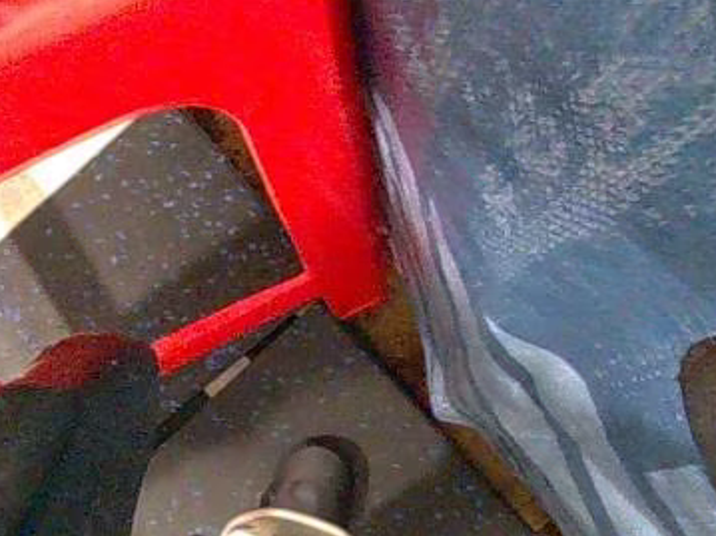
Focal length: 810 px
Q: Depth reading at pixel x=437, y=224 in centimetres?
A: Roughly 31.6 centimetres from the viewpoint.
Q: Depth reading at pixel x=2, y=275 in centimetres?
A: Roughly 65.0 centimetres from the viewpoint.
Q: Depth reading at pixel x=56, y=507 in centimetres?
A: Roughly 6.2 centimetres from the viewpoint.
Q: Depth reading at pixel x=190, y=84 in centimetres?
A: Roughly 29.0 centimetres from the viewpoint.
